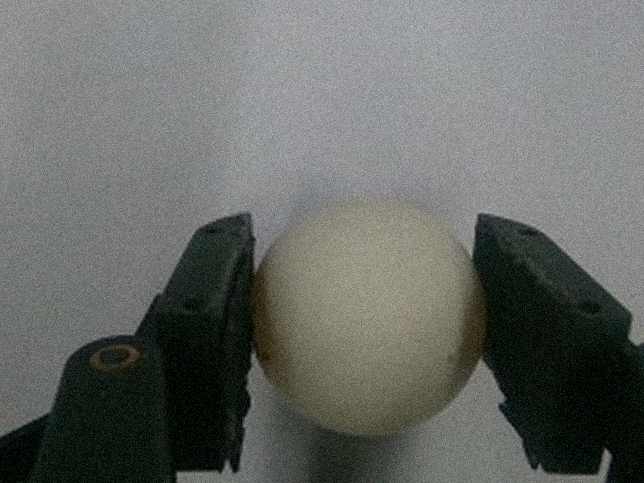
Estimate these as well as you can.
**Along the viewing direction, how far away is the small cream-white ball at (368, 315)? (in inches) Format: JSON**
{"result_in": 3.0}

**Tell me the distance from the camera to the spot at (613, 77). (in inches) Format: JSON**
{"result_in": 5.3}

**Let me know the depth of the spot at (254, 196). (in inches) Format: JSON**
{"result_in": 5.4}

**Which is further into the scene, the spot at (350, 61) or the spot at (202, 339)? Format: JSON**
{"result": "spot at (350, 61)"}

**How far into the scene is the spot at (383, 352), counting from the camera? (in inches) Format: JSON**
{"result_in": 3.0}

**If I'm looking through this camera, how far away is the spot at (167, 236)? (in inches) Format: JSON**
{"result_in": 5.4}

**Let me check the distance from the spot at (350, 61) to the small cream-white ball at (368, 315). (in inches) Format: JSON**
{"result_in": 3.2}

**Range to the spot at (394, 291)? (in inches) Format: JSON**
{"result_in": 3.0}

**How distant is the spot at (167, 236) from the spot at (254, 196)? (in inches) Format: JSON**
{"result_in": 0.9}

